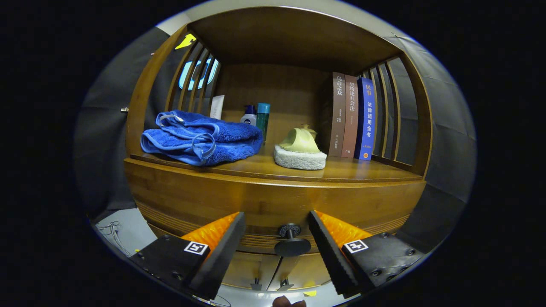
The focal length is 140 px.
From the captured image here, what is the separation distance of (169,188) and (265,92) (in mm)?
452

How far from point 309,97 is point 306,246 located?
0.501 meters

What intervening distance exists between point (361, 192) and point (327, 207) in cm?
4.4

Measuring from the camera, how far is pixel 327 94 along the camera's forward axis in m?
0.352

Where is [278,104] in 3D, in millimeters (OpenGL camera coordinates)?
(6, 218, -454)

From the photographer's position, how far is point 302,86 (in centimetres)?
44.1

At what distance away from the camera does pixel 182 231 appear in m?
0.134

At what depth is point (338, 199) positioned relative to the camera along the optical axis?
0.441 ft

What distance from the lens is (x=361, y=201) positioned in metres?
0.137

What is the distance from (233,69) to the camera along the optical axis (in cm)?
41.4

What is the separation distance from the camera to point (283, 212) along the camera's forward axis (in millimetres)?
134

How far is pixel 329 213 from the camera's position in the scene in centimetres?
13.7

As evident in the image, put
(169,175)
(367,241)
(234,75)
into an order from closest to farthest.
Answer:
(367,241)
(169,175)
(234,75)

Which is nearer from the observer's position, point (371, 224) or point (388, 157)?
point (371, 224)

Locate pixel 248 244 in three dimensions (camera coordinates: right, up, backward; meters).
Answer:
(-0.034, -0.119, -0.136)

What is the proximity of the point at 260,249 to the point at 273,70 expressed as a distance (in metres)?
0.581

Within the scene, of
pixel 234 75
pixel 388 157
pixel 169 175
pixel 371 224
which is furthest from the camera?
pixel 234 75

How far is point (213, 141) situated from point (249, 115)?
31.0cm

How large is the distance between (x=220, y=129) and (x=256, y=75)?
0.407 meters

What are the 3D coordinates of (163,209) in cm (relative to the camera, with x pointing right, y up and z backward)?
(-15.3, -7.8, -13.0)

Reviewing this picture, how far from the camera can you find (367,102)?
0.934 ft

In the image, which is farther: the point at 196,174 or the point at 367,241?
the point at 196,174

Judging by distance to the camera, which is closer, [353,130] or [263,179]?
[263,179]
